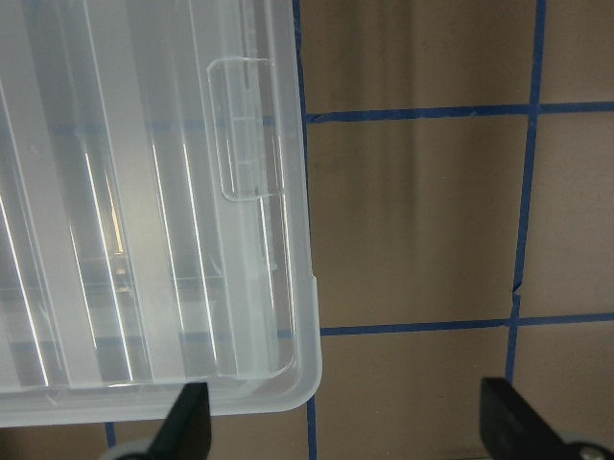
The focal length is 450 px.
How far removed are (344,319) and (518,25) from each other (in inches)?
13.94

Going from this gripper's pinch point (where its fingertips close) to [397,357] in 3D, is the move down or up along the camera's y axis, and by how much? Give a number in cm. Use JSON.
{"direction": "down", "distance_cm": 9.4}

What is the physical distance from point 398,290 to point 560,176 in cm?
21.2

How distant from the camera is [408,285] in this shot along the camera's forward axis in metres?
0.505

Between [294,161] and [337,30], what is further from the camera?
[337,30]

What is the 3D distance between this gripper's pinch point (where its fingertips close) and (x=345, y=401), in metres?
0.413

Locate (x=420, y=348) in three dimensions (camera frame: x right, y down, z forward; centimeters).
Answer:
(13.2, 14.0, 52.6)

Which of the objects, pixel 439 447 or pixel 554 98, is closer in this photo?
pixel 554 98

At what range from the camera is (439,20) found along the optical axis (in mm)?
432

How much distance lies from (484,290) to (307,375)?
275mm

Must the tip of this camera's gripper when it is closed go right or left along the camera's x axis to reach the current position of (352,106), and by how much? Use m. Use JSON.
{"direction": "right", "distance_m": 0.032}

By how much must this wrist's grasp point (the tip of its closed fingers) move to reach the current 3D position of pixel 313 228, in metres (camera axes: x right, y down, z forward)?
(-0.007, -0.059, 0.324)

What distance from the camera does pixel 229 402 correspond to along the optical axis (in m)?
0.332

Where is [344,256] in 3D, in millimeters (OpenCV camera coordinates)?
(40, 29, 493)

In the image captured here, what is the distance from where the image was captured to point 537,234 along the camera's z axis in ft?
1.616

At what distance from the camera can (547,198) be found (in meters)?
0.482

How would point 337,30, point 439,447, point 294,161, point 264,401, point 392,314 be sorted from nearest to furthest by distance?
1. point 294,161
2. point 264,401
3. point 337,30
4. point 392,314
5. point 439,447

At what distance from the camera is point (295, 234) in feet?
0.960

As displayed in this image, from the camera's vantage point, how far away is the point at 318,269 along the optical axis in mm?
498

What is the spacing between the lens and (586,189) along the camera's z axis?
0.480 m

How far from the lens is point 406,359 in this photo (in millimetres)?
530

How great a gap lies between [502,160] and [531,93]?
0.072 metres

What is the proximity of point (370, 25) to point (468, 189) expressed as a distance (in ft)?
0.642

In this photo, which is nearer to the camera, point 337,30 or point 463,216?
point 337,30

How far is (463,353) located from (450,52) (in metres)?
0.337

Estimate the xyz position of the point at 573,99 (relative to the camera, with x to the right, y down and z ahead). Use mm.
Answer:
(270, -134, 455)

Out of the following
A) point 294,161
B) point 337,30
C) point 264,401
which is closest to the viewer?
point 294,161
